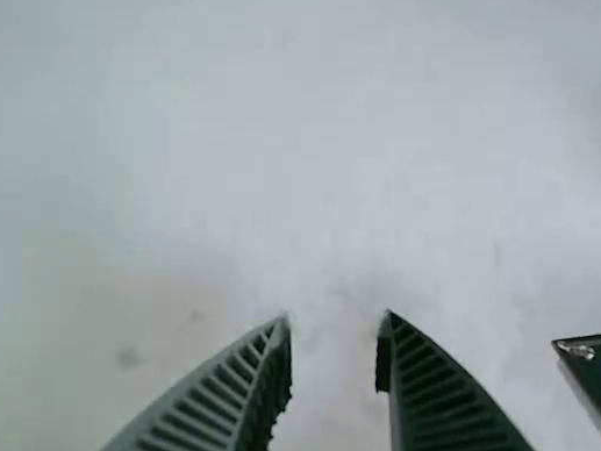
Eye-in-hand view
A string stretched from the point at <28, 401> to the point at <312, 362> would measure 121 mm.
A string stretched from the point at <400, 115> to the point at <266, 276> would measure 131 mm.
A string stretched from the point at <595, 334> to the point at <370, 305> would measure 103 mm.
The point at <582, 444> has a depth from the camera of 214 mm.
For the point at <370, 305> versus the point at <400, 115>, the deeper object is the point at <400, 115>.
